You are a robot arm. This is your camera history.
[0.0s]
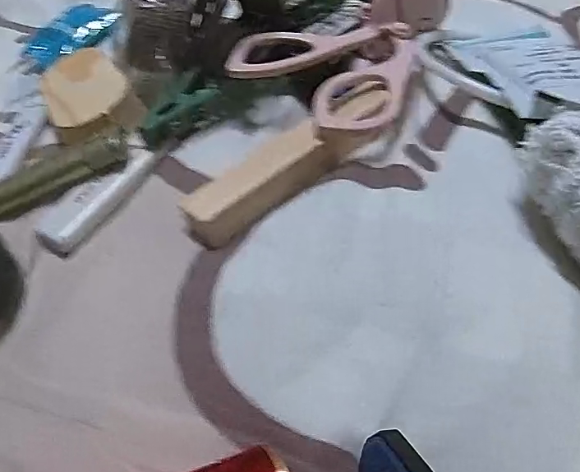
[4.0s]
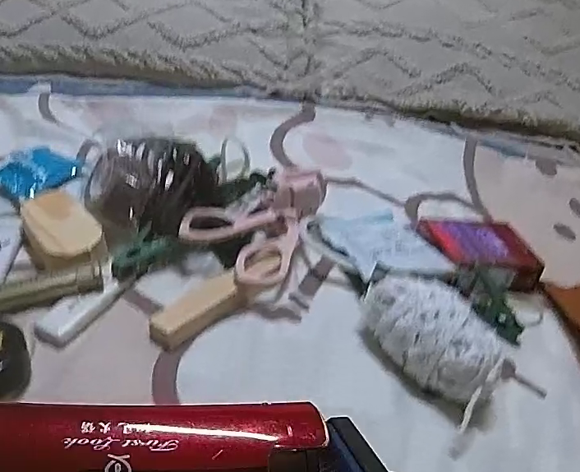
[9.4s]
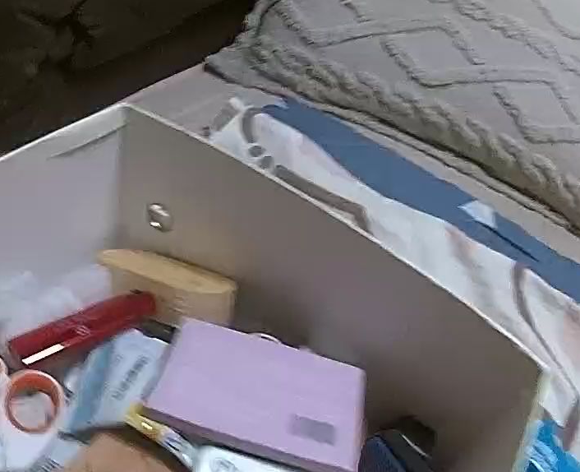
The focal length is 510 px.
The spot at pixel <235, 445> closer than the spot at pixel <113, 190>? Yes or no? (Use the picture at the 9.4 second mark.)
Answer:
yes
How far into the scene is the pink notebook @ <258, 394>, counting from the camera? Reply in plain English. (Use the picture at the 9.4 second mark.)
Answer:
The picture puts the pink notebook @ <258, 394> at a depth of 219 millimeters.
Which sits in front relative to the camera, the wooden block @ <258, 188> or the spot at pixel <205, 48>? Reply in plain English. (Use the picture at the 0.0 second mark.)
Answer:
The nearer to the camera, of the wooden block @ <258, 188> and the spot at pixel <205, 48>, is the wooden block @ <258, 188>.
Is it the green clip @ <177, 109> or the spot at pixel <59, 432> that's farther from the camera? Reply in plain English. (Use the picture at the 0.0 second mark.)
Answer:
Seen from the camera, of the green clip @ <177, 109> and the spot at pixel <59, 432> the further one is the green clip @ <177, 109>.
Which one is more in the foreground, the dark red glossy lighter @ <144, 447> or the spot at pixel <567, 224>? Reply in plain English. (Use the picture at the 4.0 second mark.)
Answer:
In the comparison between the dark red glossy lighter @ <144, 447> and the spot at pixel <567, 224>, the closer to the camera is the dark red glossy lighter @ <144, 447>.
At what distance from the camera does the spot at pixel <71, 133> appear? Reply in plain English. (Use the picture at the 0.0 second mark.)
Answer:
From the lens, the spot at pixel <71, 133> is about 197 millimeters away.
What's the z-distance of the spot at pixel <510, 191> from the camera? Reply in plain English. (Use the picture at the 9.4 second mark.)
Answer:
The camera depth at the spot at pixel <510, 191> is 551 millimeters.
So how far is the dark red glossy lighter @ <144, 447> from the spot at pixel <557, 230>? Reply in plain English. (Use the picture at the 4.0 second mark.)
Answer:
The direct distance between the dark red glossy lighter @ <144, 447> and the spot at pixel <557, 230> works out to 440 millimeters.
